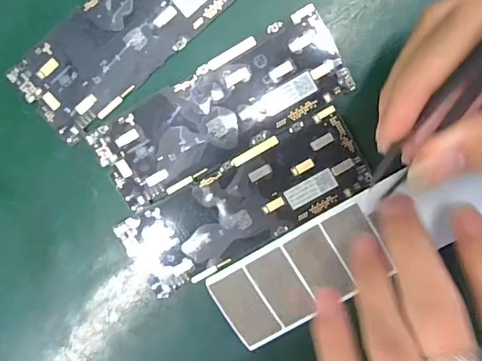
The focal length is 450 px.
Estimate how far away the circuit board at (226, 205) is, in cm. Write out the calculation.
Opposite edges: (139, 261), (354, 140)
Actual span ≈ 12.2 cm
Span in pixels = sqrt((354 - 139)^2 + (261 - 140)^2) = 247 px
Distance from the camera = focal length * actual span / span in pixels = 450 * 12.2 / 247 = 22.2 cm
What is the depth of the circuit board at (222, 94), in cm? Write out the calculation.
Opposite edges: (113, 182), (337, 46)
Actual span ≈ 12.4 cm
Span in pixels = sqrt((337 - 113)^2 + (182 - 46)^2) = 262 px
Distance from the camera = focal length * actual span / span in pixels = 450 * 12.4 / 262 = 21.3 cm
